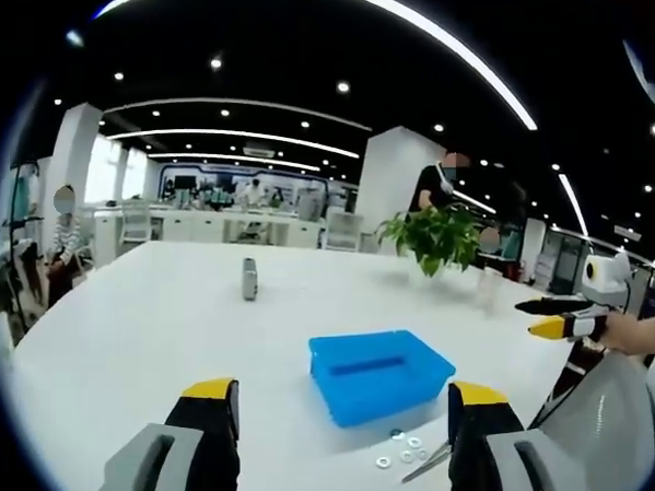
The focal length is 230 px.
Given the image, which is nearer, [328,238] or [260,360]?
[260,360]

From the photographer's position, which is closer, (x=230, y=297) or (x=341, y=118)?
(x=230, y=297)

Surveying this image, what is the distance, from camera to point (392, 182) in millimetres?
3104

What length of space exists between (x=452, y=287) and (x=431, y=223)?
34.7cm

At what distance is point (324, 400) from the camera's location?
0.232 metres

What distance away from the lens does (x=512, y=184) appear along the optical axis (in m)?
1.620

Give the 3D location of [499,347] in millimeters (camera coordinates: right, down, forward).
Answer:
(390, 223, 379)

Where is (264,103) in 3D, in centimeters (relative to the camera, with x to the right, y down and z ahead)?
(-107.0, -234.8, 316.6)

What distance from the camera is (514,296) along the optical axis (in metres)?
0.852

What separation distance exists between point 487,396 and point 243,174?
5.753m

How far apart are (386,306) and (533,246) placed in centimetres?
596.6

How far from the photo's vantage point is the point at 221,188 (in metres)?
5.040

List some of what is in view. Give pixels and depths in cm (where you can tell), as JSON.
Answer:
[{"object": "white table", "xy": [149, 337]}, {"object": "blue container", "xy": [379, 373], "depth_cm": 29.2}]

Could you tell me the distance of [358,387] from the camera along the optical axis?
0.846 feet

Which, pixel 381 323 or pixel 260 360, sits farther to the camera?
pixel 381 323

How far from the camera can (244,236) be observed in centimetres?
429.7

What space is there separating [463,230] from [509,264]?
4.282ft

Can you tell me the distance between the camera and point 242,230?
13.891 ft
